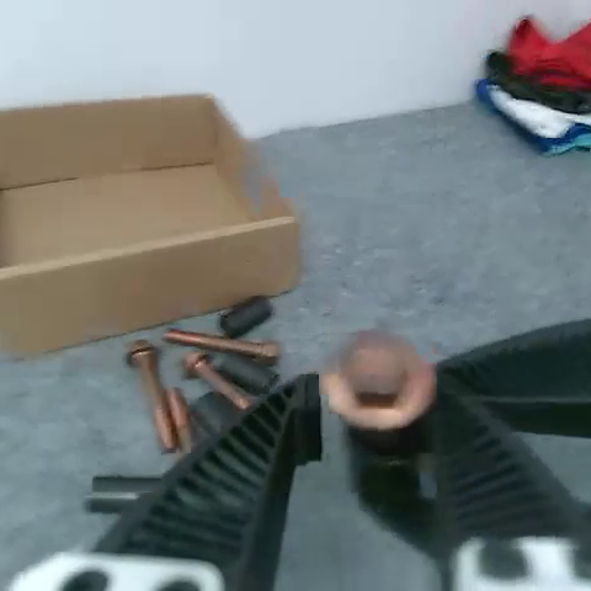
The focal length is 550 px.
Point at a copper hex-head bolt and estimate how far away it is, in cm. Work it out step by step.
Position in the image: (264, 350)
Endpoints: (166, 331), (280, 353)
Apparent span = sqrt((280 - 166)^2 + (353 - 331)^2) = 116 px
Actual span ≈ 7.2 cm
Depth = focal length * actual span / apparent span = 550 * 7.2 / 116 = 34.1 cm
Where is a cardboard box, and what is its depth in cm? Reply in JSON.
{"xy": [121, 216], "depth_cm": 42.1}
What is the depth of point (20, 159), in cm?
42.8
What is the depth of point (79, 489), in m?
0.28
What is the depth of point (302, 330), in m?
0.37
